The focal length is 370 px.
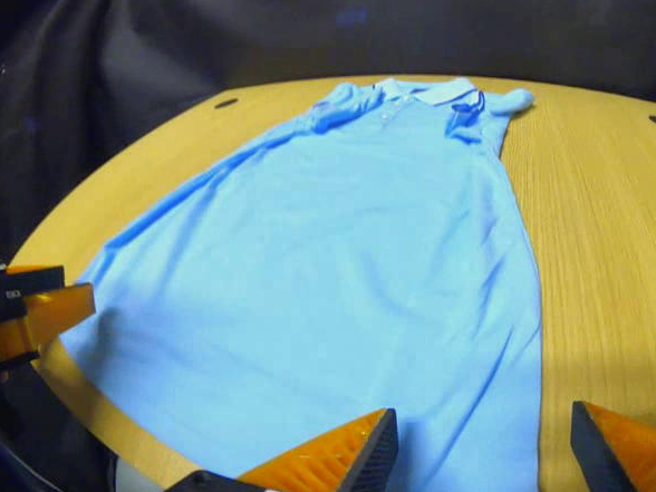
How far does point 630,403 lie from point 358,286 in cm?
17.3

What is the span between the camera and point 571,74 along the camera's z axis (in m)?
0.490

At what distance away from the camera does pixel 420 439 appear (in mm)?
136

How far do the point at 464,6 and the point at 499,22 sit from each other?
0.247 feet

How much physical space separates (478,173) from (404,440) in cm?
24.8

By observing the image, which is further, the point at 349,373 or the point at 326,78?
the point at 326,78

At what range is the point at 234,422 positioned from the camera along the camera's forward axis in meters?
0.168

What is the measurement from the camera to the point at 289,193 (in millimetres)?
325

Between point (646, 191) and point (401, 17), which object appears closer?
point (646, 191)

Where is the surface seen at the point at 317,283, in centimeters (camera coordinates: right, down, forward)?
(-0.7, 2.7, 23.2)

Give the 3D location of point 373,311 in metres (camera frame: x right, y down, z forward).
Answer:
(0.025, 0.043, 0.203)

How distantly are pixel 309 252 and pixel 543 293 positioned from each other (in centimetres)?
16.0

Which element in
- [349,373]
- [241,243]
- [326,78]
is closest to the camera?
[349,373]

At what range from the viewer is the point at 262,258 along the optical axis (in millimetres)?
265

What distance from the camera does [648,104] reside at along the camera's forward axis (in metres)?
0.411

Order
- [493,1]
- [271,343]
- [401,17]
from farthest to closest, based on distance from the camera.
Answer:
[401,17] → [493,1] → [271,343]

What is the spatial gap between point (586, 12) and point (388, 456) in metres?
0.755

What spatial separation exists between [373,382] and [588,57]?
27.83 inches

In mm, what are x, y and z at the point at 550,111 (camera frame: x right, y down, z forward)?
(292, -228, 400)

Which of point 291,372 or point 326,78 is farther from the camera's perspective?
point 326,78

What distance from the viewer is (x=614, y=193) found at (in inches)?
9.06

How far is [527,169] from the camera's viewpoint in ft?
0.934

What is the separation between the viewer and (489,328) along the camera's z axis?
16.9 centimetres
